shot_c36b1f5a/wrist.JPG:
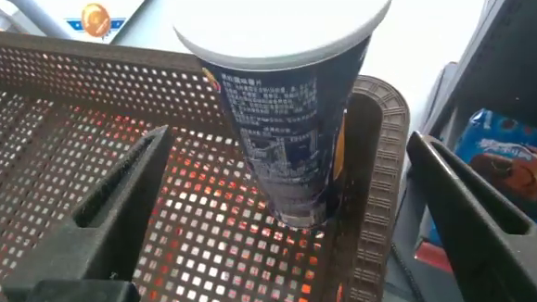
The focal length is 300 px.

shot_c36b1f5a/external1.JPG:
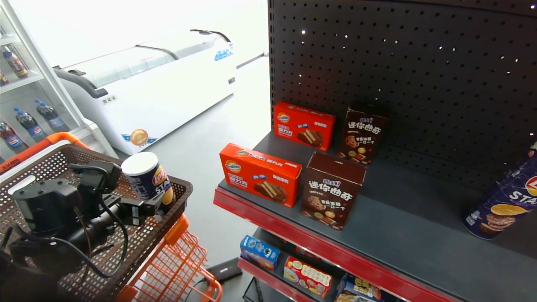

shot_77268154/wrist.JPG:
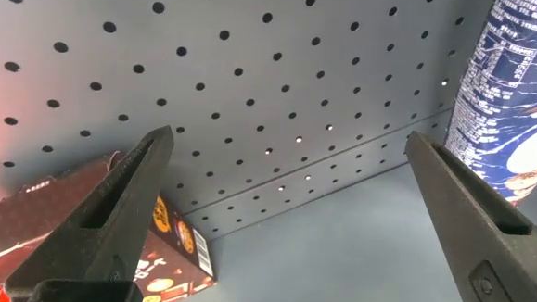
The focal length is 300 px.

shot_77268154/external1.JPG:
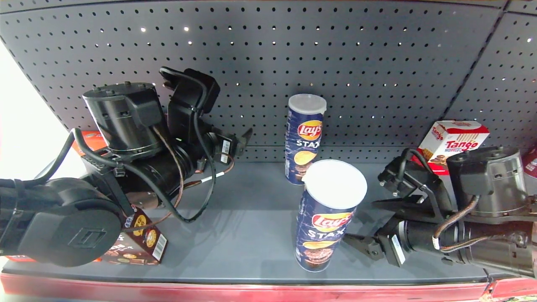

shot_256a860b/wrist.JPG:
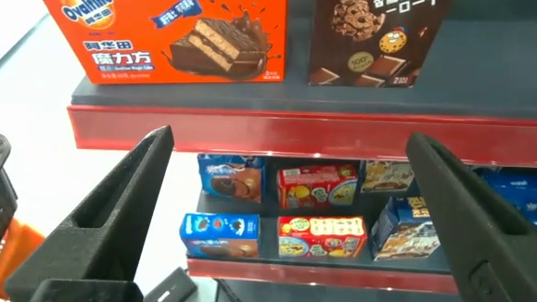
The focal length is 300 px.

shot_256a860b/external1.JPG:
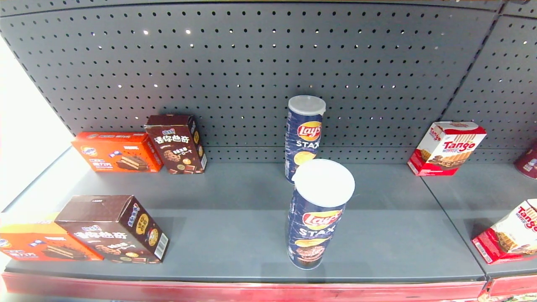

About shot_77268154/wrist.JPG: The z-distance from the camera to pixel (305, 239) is 28.6 cm.
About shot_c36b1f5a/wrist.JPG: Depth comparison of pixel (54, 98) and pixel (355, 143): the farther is pixel (54, 98).
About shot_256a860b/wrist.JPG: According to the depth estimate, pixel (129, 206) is 8.8 cm from the camera.
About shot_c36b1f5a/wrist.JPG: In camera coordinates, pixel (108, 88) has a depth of 32.2 cm.
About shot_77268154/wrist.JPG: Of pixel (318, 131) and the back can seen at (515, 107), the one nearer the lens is the back can seen at (515, 107).
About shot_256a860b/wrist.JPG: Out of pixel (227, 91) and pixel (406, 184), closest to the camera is pixel (227, 91).
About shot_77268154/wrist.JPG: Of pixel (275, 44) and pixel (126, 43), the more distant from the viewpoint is pixel (275, 44).
